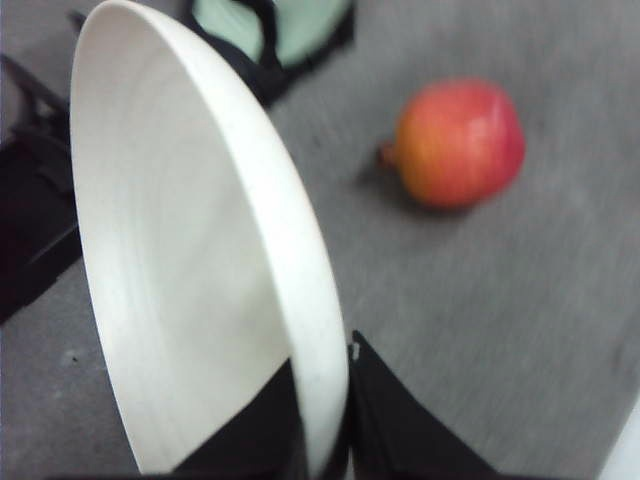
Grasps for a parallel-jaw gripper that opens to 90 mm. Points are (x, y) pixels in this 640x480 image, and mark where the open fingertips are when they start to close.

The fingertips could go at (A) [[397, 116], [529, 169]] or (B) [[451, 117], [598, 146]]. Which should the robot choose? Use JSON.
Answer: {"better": "A", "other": "finger_hits_object"}

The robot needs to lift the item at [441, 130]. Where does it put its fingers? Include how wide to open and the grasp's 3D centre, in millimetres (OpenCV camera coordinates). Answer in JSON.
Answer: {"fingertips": [[387, 134], [531, 164]], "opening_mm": 90, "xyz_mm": [78, -56, 285]}

